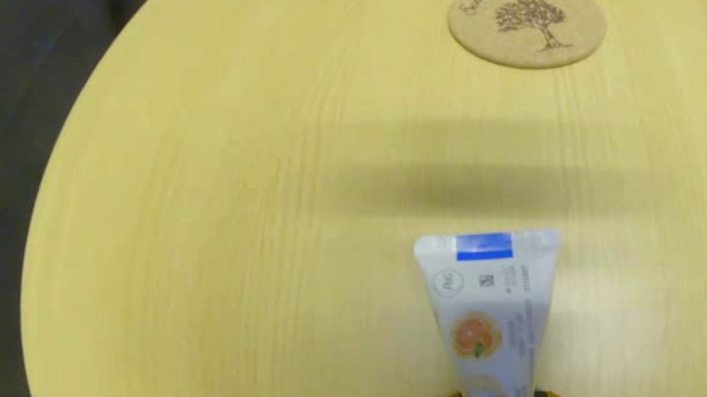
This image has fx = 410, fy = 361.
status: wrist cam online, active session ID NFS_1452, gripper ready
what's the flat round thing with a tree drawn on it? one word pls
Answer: Coaster
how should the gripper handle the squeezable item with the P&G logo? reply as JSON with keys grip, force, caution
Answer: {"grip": "pinch across the body", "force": "light", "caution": "squeezing hard could push the contents out or deform it"}
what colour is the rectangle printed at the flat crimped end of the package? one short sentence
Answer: The rectangle is blue.
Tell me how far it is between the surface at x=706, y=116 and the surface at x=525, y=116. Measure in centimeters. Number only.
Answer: 10.2
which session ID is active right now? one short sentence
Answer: The active session ID is NFS_1452.
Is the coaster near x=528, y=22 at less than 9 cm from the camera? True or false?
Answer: false
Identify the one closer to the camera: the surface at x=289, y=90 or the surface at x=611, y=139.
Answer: surface at x=611, y=139
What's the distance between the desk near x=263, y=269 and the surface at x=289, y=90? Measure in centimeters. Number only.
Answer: 11.4
